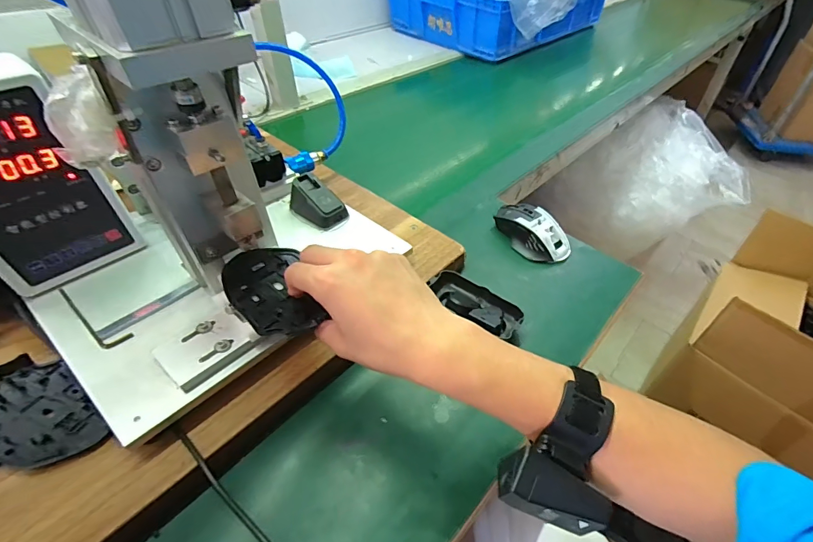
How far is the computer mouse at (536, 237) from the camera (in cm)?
56.1
